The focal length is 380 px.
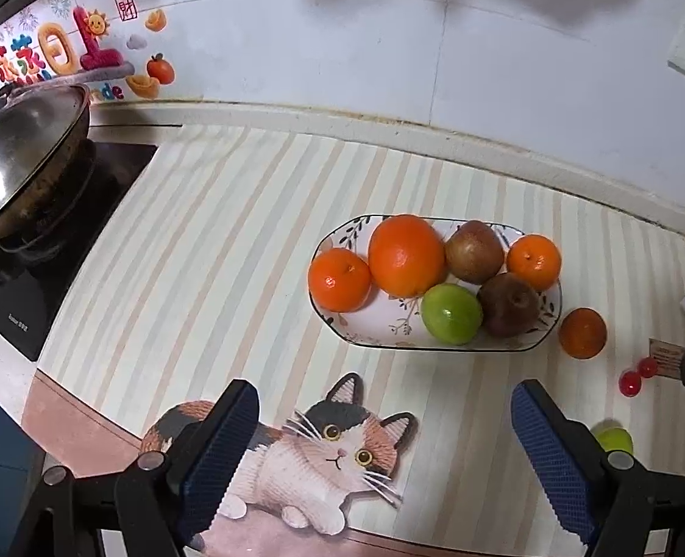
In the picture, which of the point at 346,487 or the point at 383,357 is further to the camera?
the point at 383,357

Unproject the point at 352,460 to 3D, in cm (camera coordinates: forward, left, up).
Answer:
(32.4, -0.6, -17.1)

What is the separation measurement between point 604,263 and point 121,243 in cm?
66.8

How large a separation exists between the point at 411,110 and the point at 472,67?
0.358 ft

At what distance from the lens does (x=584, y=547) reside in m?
0.247

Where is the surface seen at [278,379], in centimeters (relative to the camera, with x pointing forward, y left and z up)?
(36.8, 6.6, -10.2)

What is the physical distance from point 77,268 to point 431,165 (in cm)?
54.0

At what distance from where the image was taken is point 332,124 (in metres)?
0.512

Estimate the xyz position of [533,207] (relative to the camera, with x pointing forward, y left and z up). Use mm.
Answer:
(455, -258, 98)

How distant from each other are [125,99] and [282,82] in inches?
14.02

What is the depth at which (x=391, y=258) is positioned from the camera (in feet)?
1.142

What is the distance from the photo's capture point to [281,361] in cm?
37.7

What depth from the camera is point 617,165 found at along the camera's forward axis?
401mm

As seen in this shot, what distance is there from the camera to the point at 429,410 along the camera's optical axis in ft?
1.122

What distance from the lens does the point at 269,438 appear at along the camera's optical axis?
0.338m

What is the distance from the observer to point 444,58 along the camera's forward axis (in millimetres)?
376

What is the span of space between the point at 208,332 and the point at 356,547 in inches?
10.66

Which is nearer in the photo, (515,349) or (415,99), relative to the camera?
(515,349)

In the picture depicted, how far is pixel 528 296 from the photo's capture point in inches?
12.78

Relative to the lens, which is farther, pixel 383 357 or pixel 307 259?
pixel 307 259

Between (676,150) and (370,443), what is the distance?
1.758 ft

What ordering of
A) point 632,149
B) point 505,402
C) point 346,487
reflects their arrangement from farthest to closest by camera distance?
point 632,149 → point 505,402 → point 346,487

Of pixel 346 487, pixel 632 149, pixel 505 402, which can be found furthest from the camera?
pixel 632 149
